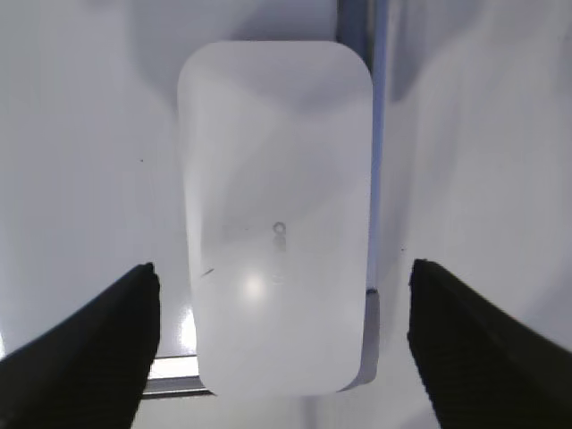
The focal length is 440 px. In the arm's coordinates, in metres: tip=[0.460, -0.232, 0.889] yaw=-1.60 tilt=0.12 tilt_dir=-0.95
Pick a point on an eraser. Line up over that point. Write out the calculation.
Eraser: pixel (275, 215)
Spot straight below the gripper: (274, 247)
Offset right in the picture ≈ 0.001 m
Offset up in the picture ≈ 0.011 m
Picture right, in the arm's axes = (cos(yaw), sin(yaw)) = (cos(-1.60), sin(-1.60)) = (-0.029, -1.000)
Picture up, in the arm's axes = (-sin(yaw), cos(yaw)) = (1.000, -0.029)
Move = offset right * picture right + offset up * picture up = 0.001 * (-0.029, -1.000) + 0.011 * (1.000, -0.029) = (0.011, -0.001) m
Goal = tip + move = (0.460, -0.232) + (0.011, -0.001) = (0.471, -0.233) m
Length of the move = sqrt(0.011^2 + (-0.001)^2) = 0.011 m
Lined up already (within 0.02 m)? 0.011 < 0.02, so yes
